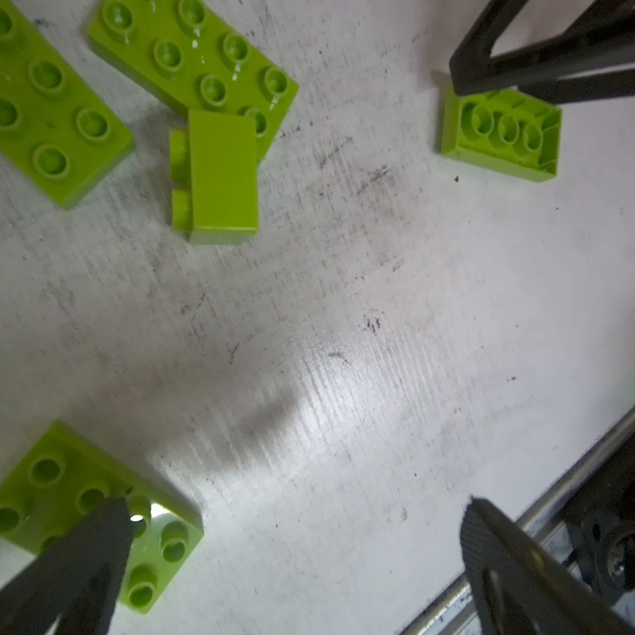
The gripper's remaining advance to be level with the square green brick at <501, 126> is 12 cm.
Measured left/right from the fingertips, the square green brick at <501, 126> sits 10 cm right.
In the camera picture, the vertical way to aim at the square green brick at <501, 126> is up.
